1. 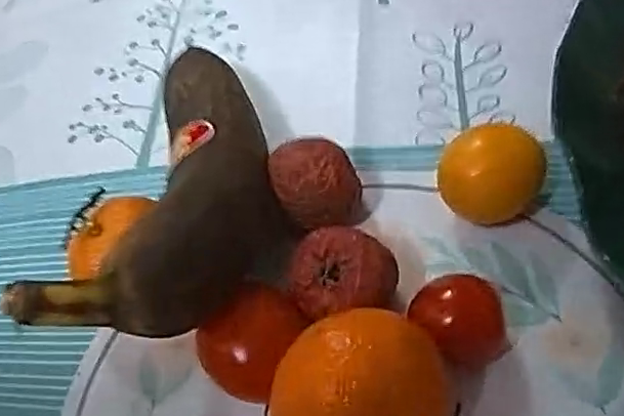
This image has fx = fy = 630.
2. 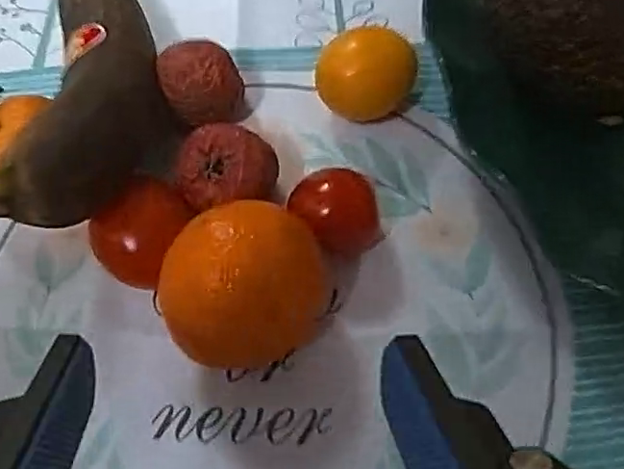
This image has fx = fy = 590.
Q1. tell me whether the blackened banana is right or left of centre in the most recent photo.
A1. left

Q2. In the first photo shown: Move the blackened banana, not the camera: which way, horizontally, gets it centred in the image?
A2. right

